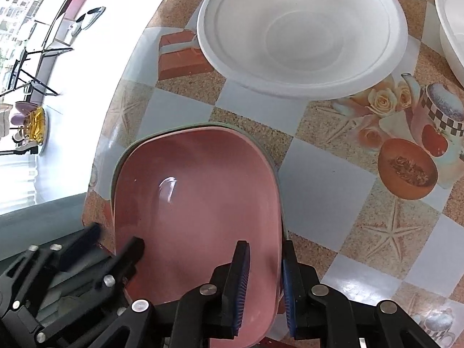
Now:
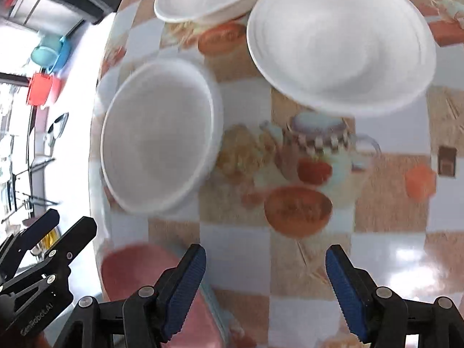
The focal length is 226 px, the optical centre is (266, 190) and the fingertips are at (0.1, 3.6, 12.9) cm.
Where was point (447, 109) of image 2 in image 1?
out of view
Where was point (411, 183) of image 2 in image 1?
out of view
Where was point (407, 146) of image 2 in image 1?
out of view
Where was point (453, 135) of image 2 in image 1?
out of view
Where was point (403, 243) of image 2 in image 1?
out of view
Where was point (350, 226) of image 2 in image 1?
[442, 205]
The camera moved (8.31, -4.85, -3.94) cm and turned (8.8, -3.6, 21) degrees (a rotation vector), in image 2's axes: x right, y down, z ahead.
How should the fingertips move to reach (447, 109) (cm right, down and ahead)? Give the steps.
Match in image 1: out of view, so can't triangulate
Depth: about 14.5 cm
Right of the camera: about 16.5 cm
Down from the camera: about -7.4 cm
From the fingertips = (right, down, depth) - fingertips = (16.5, -7.4, 14.5) - (0.1, 3.6, 12.9) = (16.4, -11.0, 1.6) cm
Is that point where the fingertips would close? no
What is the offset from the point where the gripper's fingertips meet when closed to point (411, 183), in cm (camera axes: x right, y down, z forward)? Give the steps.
Match in image 1: out of view, so can't triangulate
Depth: about 16.0 cm
Right of the camera: about 12.2 cm
Down from the camera: about -0.5 cm
From the fingertips = (right, down, depth) - fingertips = (12.2, -0.5, 16.0) - (0.1, 3.6, 12.9) = (12.1, -4.1, 3.1) cm
Is that point where the fingertips would close? no
